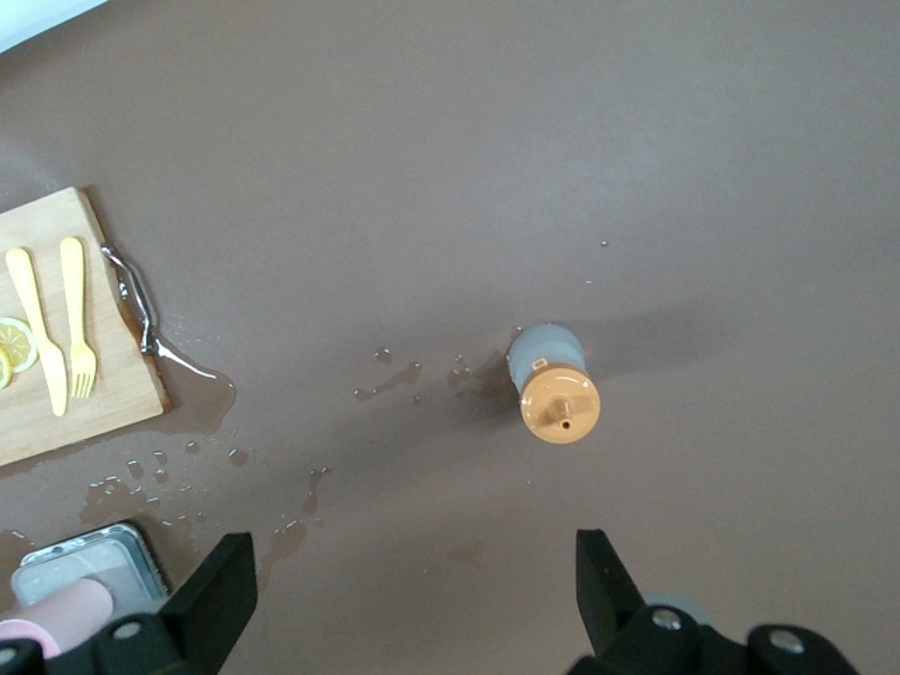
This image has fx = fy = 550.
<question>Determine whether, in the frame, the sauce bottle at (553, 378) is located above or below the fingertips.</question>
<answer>The sauce bottle at (553, 378) appears above the fingertips in the frame.</answer>
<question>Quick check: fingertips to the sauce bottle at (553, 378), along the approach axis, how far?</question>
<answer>I'd say 20.6 cm.</answer>
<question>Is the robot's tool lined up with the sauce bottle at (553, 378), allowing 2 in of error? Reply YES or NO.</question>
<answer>NO.</answer>
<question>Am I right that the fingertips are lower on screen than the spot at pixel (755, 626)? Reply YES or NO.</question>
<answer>NO.</answer>
